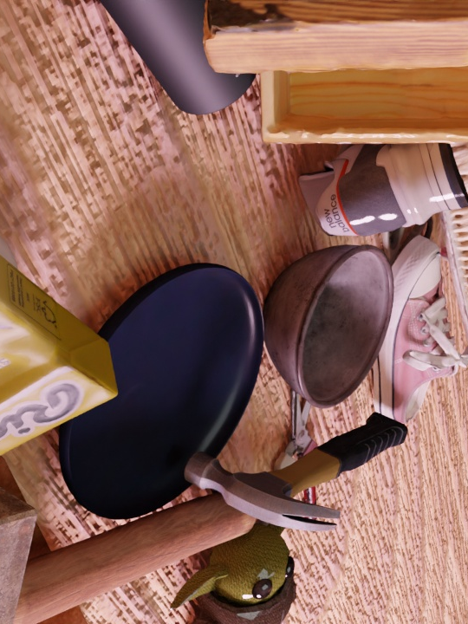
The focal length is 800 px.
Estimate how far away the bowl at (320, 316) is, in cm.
69.0
